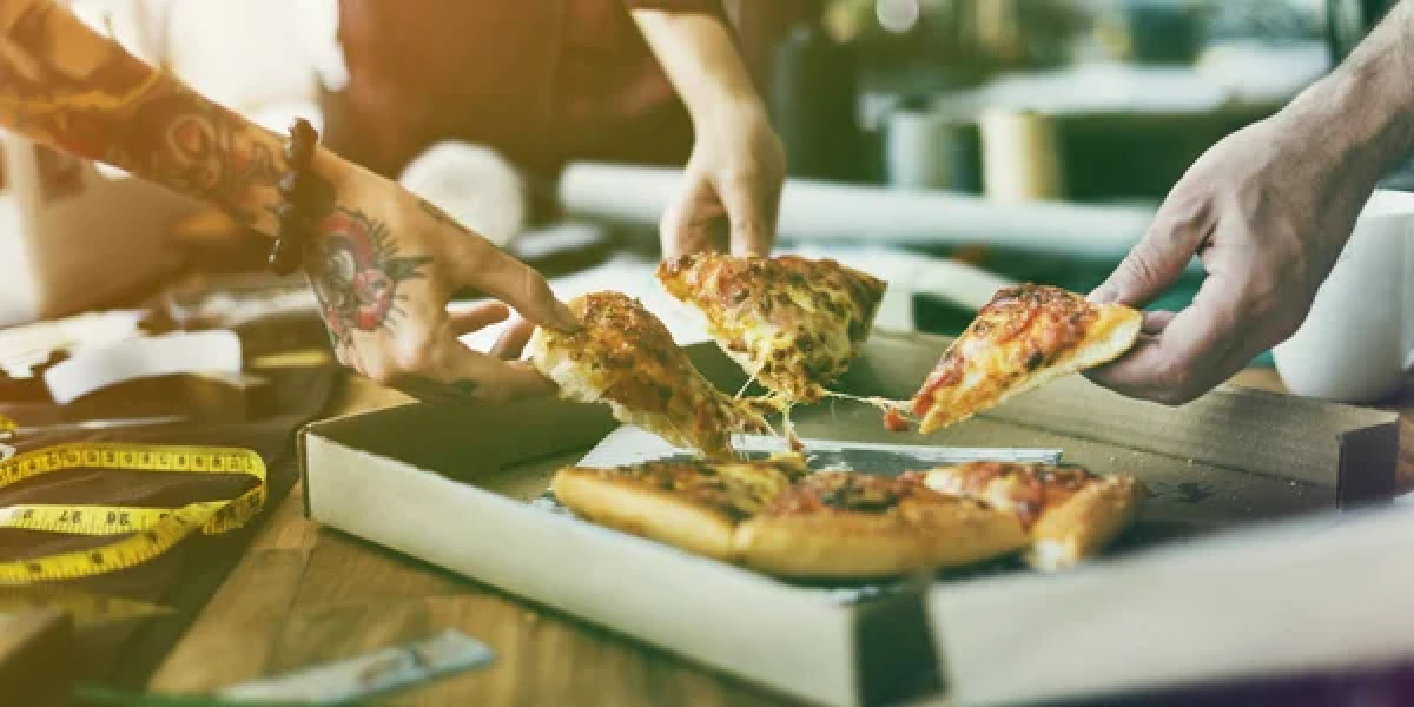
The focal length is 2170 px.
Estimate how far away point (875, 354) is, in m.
1.354
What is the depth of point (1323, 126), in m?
1.129
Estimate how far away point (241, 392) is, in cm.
135.4
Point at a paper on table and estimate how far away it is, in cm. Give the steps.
Pixel: (142, 361)
Edge pixels: (45, 380), (239, 342)
Size in the image = √((239 - 45)² + (380 - 342)²) = 198 px
Physical size ≈ 13.0 cm
Depth = focal length × physical size / size in the image = 2170 × 13.0 / 198 = 142.5 cm
